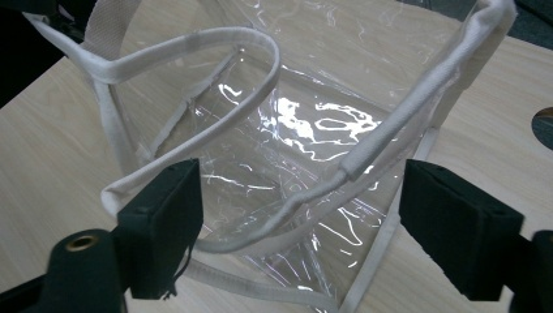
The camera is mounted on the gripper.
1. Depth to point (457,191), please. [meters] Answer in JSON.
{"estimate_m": 0.075}
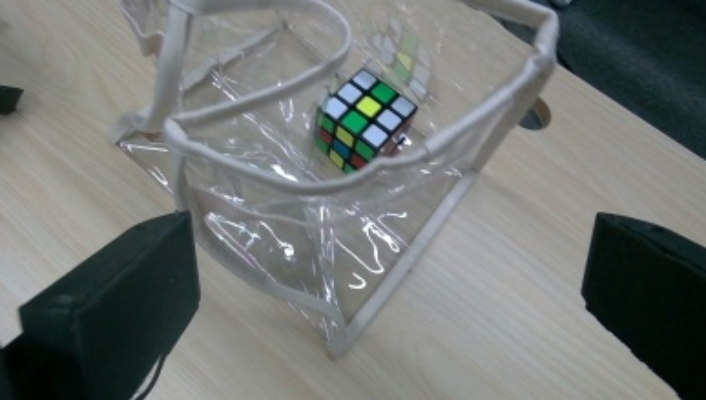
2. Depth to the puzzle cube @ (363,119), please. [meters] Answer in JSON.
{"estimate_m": 0.296}
